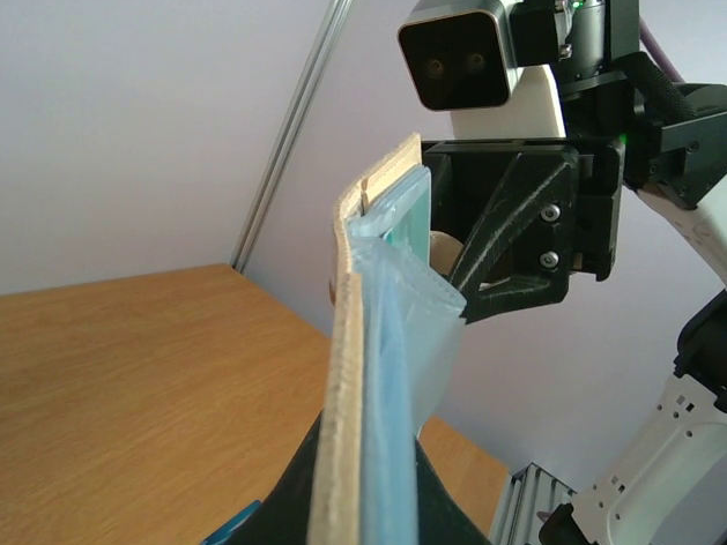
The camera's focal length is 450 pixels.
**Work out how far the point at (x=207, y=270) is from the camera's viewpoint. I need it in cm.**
92.9cm.

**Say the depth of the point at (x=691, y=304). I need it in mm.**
677mm.

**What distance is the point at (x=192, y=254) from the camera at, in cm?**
89.8cm.

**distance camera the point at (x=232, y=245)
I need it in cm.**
98.8cm.

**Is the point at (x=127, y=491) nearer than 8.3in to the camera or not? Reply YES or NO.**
NO.

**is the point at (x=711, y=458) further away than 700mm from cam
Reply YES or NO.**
NO.

